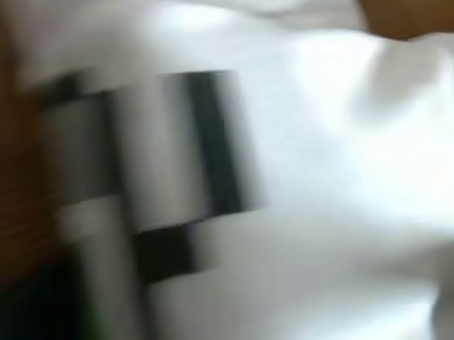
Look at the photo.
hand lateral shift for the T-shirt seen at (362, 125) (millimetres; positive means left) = -22
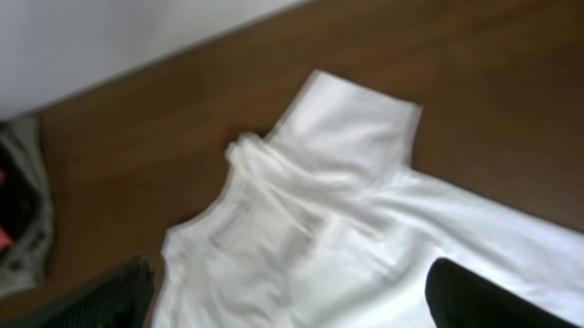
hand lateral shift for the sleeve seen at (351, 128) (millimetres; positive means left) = -75
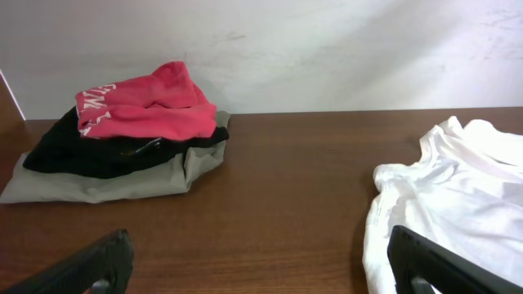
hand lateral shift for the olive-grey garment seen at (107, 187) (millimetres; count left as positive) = 217
